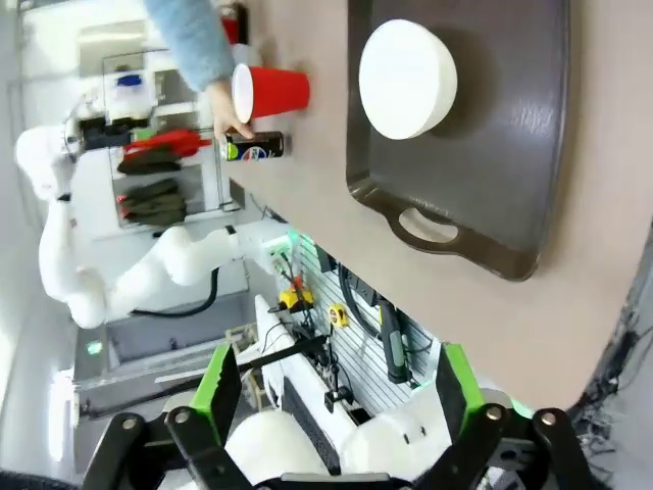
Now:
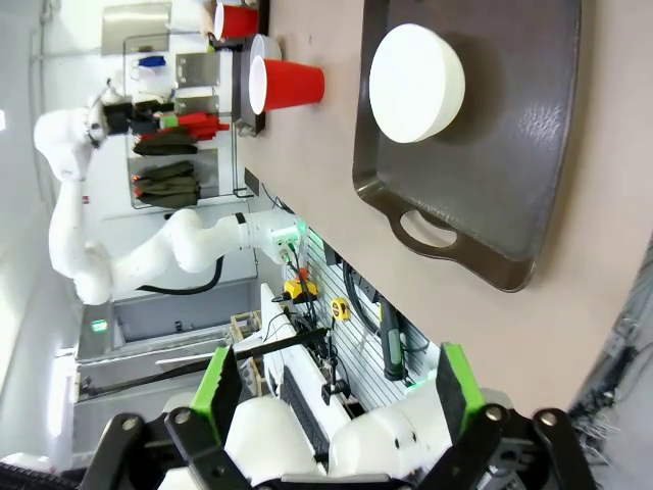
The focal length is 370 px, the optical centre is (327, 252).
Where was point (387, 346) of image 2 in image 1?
[389, 349]
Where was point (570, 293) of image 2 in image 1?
[578, 278]
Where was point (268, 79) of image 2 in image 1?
[254, 85]
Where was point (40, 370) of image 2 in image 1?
[38, 396]
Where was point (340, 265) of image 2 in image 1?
[335, 271]
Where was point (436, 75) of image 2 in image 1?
[428, 69]
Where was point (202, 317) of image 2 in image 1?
[197, 334]
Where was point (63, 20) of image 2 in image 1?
[39, 43]
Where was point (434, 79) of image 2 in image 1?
[427, 73]
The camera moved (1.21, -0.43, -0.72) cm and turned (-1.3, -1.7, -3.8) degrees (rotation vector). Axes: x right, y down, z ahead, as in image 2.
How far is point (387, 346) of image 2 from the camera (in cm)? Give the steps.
Same point in image 1: (389, 349)
Lens distortion: small
With the camera's turn undone = (389, 349) rotated by (1.3, 1.7, 3.8) degrees = (394, 345)
Disparity in x = 394 - 387 = 7 px, too small to triangulate
Depth ≈ 71.7 cm
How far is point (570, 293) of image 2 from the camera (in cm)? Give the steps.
Same point in image 1: (578, 278)
Lens distortion: too large to triangulate
Depth ≈ 25.3 cm
